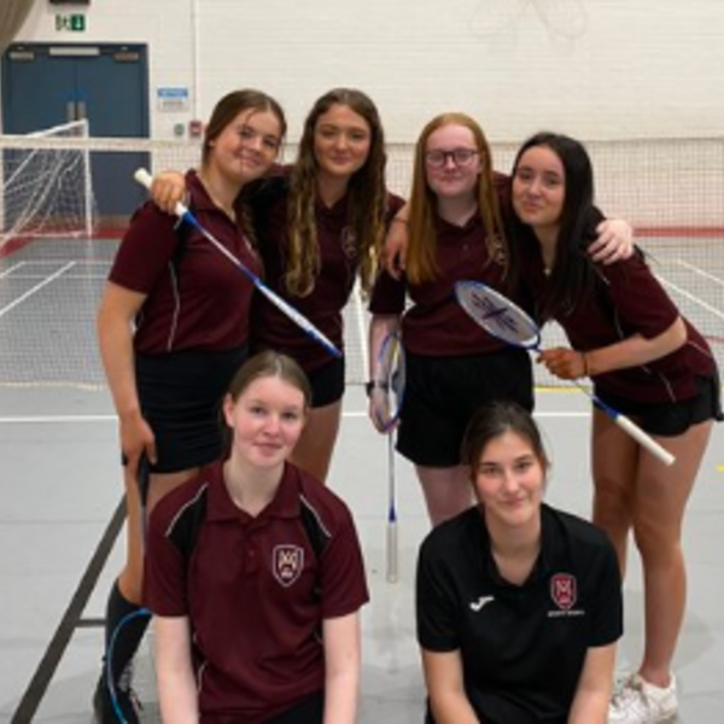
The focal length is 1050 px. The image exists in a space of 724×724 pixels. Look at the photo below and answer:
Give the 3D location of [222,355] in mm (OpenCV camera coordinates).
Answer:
(-402, -19, 3031)

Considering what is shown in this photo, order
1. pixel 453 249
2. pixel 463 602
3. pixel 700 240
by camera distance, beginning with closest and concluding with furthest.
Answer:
1. pixel 463 602
2. pixel 453 249
3. pixel 700 240

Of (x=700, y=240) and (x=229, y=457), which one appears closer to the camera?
(x=229, y=457)

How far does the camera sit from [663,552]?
10.7 feet

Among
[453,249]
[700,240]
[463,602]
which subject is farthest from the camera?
[700,240]

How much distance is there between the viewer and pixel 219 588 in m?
2.52

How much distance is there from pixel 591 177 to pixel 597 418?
2.71 feet

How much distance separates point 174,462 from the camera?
120 inches

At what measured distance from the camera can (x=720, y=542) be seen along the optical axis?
483 centimetres

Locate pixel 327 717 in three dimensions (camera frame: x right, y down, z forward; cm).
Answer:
(-8, 85, 251)

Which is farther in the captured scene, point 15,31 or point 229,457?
point 15,31

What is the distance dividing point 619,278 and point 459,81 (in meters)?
13.3

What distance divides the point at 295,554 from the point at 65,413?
471 centimetres

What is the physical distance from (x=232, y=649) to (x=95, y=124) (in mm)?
14524

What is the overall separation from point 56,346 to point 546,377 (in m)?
3.96

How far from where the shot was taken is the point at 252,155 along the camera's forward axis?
9.73ft

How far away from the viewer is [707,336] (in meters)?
8.94

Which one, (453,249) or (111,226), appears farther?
(111,226)

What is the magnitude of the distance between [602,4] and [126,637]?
1433 centimetres

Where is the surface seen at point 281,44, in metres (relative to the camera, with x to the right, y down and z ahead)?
(-1.17, -4.64, 15.36)

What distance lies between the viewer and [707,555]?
184 inches

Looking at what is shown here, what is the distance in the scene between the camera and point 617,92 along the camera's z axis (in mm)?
15680

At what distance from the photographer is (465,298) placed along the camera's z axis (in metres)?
3.14
